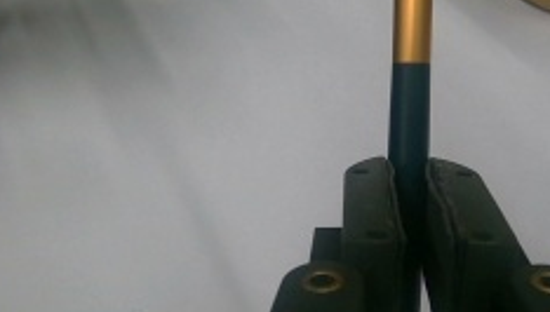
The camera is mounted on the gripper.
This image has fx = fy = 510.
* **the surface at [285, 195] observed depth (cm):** 24
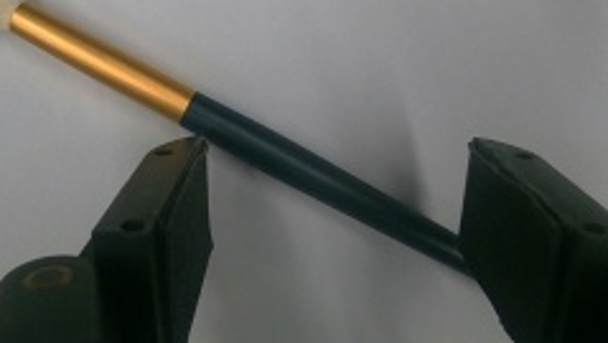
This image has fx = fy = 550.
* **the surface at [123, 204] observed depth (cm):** 7
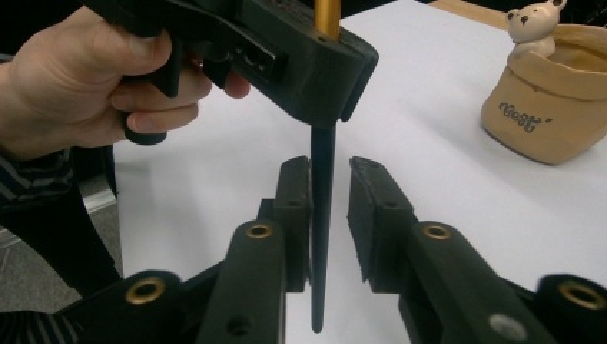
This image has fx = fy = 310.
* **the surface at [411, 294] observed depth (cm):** 7
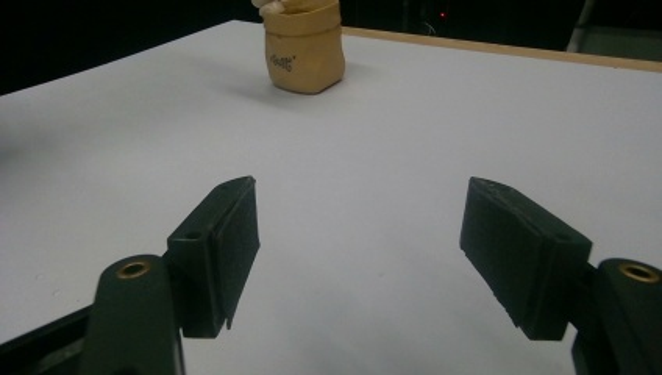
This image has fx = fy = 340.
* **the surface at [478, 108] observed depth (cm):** 29
